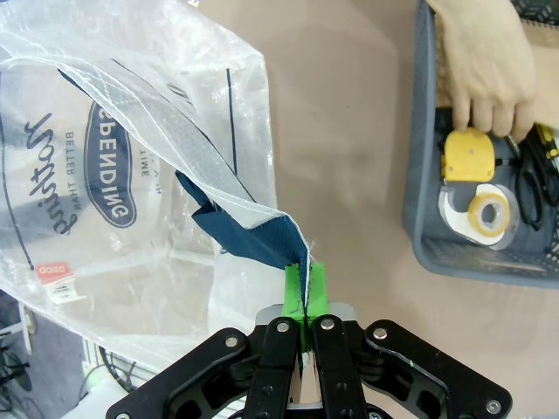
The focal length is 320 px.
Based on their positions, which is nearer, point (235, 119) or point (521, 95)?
point (521, 95)

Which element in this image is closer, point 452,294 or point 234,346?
point 234,346

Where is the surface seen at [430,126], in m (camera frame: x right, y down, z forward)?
(0.118, -0.070, 0.222)

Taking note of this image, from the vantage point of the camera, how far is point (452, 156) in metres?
0.30

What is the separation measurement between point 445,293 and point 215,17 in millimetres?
470

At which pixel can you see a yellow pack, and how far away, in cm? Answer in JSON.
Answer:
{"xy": [471, 156], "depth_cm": 29.3}

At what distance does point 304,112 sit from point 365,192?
118 mm

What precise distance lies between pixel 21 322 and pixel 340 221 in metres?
2.81

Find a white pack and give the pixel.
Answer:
(162,209)

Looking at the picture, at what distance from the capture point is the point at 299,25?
35.3 centimetres

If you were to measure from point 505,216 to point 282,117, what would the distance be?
0.955ft

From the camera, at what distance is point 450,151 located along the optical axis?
0.979ft

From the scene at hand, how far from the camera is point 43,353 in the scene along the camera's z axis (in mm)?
1827

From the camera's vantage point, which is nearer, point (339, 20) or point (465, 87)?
point (465, 87)

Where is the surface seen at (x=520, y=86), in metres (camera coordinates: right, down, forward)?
(0.200, -0.107, 0.192)

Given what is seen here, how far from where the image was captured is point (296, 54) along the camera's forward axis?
1.166 feet

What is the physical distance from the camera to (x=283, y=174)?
0.36 m

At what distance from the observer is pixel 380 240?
347 millimetres

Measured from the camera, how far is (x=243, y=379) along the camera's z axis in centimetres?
9.8

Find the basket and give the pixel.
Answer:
(418, 140)
